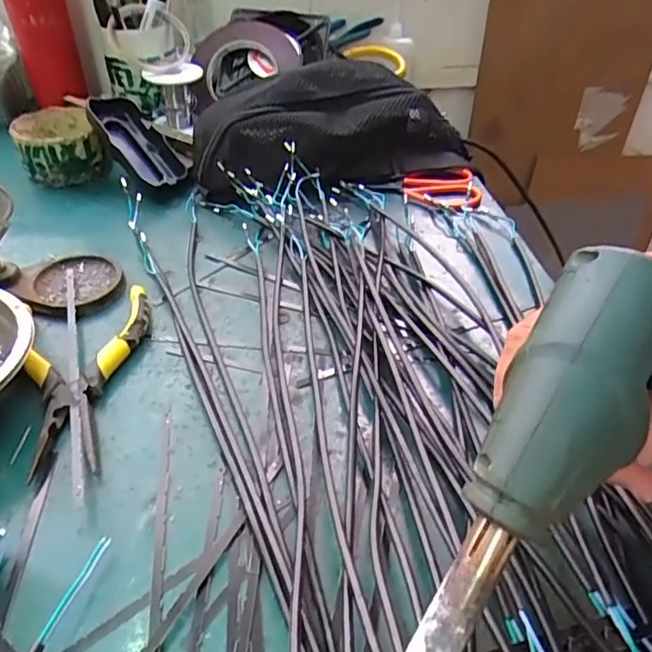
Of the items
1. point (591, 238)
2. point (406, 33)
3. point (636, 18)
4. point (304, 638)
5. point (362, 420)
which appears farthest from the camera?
point (591, 238)

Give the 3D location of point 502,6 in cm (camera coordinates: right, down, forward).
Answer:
(16.8, -30.3, 52.6)

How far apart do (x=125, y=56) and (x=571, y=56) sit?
0.568 m

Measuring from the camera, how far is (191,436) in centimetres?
32.8

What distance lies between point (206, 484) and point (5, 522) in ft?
0.334

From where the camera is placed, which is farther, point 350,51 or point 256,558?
point 350,51

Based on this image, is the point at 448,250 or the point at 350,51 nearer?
the point at 448,250

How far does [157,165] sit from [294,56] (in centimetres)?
19.0

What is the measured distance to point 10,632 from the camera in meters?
0.246

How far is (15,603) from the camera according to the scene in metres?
0.256

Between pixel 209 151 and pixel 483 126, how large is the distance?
1.434 feet

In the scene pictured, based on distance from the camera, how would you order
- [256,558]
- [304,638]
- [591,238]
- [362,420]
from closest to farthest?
1. [304,638]
2. [256,558]
3. [362,420]
4. [591,238]

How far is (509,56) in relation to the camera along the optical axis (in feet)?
2.110

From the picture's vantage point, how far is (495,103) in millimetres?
724

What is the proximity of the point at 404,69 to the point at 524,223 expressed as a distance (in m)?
0.330

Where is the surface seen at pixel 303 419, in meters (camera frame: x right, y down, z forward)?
(-0.014, 0.057, 0.338)

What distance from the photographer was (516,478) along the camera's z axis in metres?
0.154

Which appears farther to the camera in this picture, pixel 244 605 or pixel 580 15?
pixel 580 15

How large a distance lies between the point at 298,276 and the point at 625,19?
0.632 metres

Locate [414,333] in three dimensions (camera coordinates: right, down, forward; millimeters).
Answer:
(62, 5, 386)

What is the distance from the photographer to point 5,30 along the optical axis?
1.958 ft

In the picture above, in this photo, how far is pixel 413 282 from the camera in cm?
42.3

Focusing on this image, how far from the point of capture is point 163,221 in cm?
48.4
